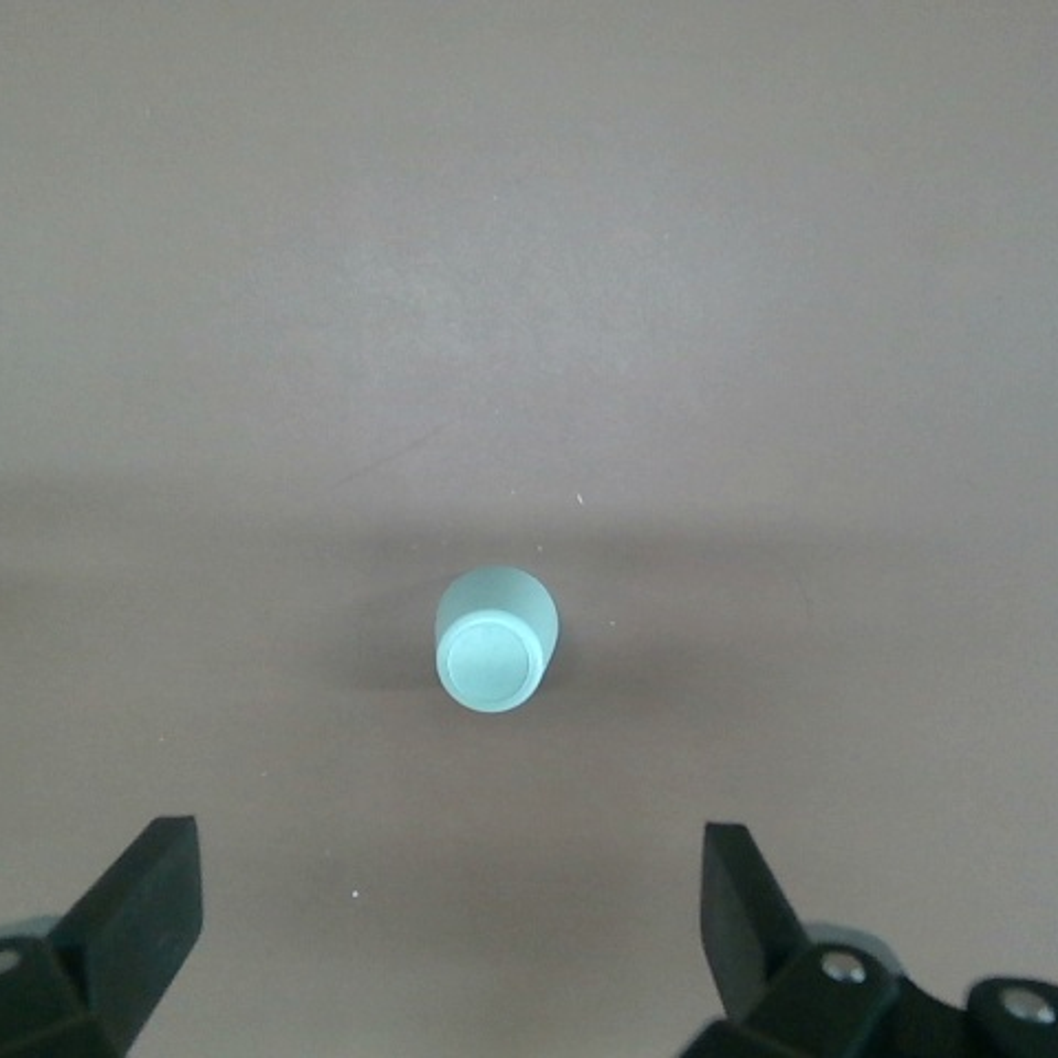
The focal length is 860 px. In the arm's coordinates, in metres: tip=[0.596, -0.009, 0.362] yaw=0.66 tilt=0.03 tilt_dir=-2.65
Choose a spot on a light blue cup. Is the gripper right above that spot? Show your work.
Light blue cup: pixel (499, 627)
Where the gripper would land: (512, 564)
Error right in the image ≈ -0.005 m
Error up in the image ≈ -0.021 m
Image right, in the arm's axes = (cos(yaw), sin(yaw)) = (cos(0.66), sin(0.66)) = (0.790, 0.613)
Image up, in the arm's axes = (-sin(yaw), cos(yaw)) = (-0.613, 0.790)
Move = error right · image right + error up · image up = -0.005 · (0.790, 0.613) + (-0.021) · (-0.613, 0.790) = (0.009, -0.020) m
New position = tip + move = (0.596, -0.009) + (0.009, -0.020) = (0.605, -0.029) m
Length of the move = √(0.009² + (-0.020)²) = 0.022 m
Lined up (within 0.02 m)? 0.022 ≥ 0.02, so no
